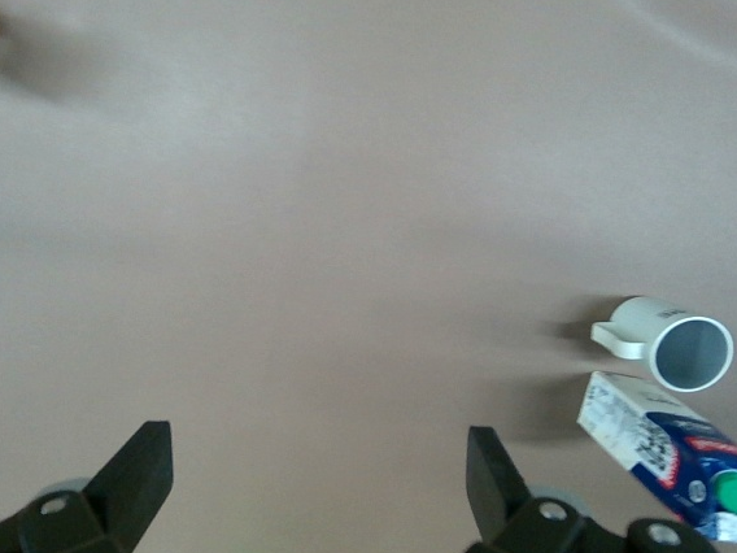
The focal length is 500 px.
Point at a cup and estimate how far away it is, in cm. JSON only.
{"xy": [679, 342], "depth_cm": 56.7}
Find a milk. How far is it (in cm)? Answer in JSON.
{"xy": [679, 445], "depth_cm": 45.5}
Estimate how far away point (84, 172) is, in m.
0.570
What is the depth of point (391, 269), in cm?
59.3
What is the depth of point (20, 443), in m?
0.633
